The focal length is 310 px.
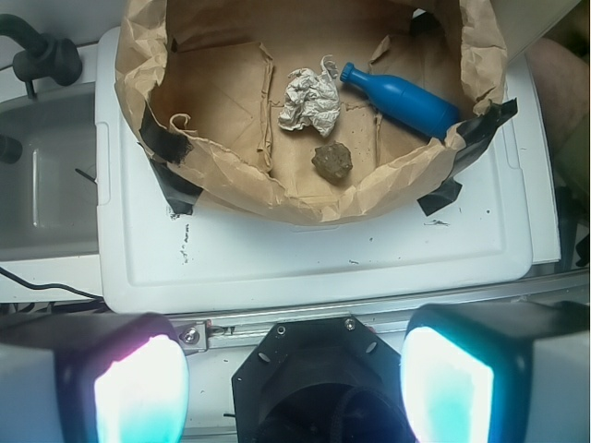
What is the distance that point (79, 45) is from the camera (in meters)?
0.325

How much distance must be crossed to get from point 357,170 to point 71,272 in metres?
0.307

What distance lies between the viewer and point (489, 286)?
28.1 centimetres

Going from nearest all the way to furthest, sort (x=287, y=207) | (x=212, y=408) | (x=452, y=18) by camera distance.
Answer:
1. (x=287, y=207)
2. (x=452, y=18)
3. (x=212, y=408)

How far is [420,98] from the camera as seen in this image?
26.4 centimetres

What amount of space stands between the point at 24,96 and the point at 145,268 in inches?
10.42

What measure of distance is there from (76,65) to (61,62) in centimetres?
1.8

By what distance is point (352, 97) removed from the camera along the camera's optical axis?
296 mm

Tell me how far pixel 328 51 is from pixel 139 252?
0.892 feet

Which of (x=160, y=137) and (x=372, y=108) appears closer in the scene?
(x=160, y=137)

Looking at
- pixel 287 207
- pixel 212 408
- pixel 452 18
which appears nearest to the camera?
pixel 287 207

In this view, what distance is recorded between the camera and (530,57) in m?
0.297

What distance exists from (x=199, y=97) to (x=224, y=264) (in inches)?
6.55

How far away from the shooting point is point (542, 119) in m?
0.295

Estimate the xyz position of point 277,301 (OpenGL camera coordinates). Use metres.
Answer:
(-0.003, -0.071, -0.286)

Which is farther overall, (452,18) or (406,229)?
(406,229)

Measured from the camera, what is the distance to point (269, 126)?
0.288 metres

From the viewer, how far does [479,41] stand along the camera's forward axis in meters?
0.191

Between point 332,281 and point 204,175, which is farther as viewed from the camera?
point 332,281

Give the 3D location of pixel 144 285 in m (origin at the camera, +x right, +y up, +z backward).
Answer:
(-0.132, -0.058, -0.291)

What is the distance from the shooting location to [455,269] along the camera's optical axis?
0.922ft

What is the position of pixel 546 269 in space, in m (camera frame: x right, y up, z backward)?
(0.264, -0.043, -0.282)

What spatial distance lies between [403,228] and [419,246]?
0.023 meters
